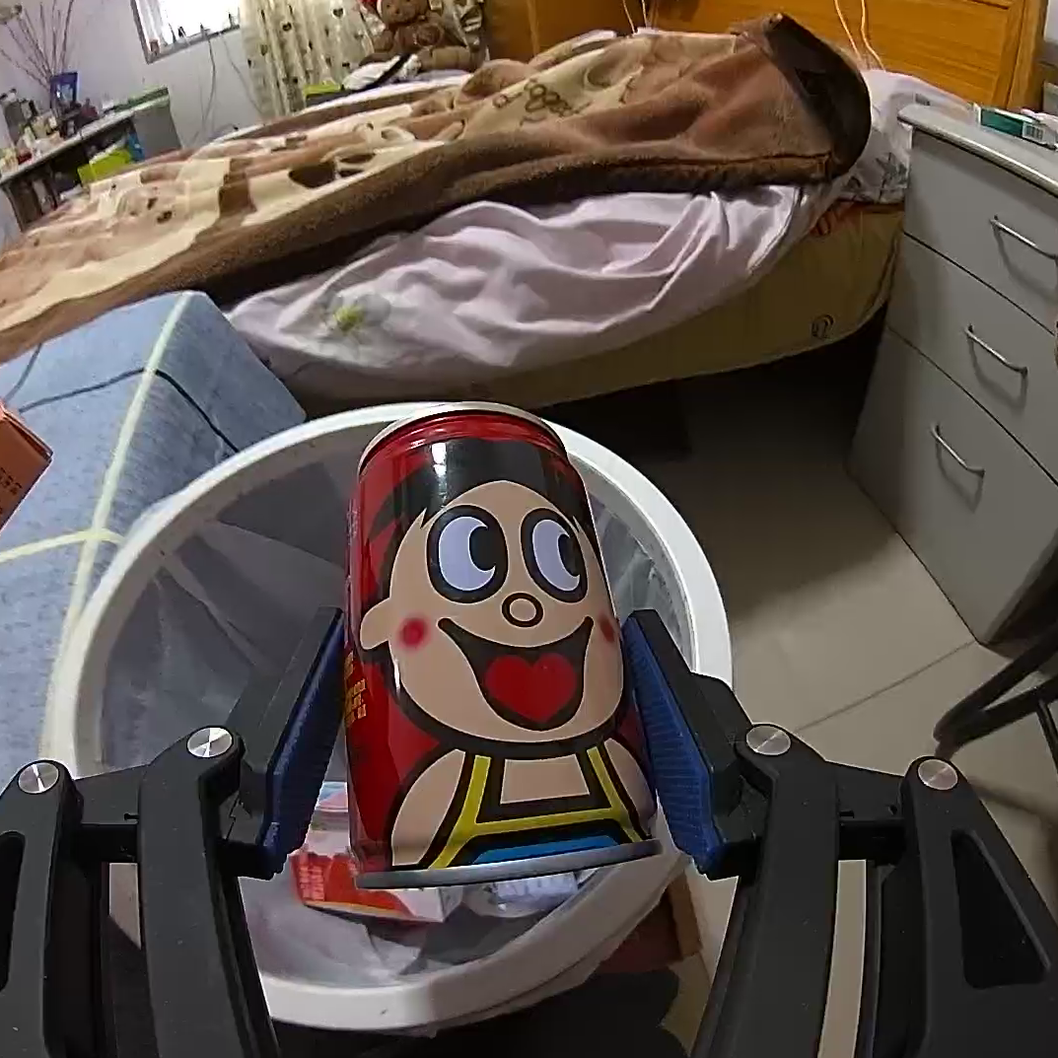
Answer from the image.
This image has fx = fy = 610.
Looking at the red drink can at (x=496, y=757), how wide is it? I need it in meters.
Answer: 0.045 meters
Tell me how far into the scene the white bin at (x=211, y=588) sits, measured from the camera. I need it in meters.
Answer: 0.254 meters
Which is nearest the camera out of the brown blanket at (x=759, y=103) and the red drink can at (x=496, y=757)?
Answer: the red drink can
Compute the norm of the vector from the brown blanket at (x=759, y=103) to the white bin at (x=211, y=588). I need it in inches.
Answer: 29.5 inches
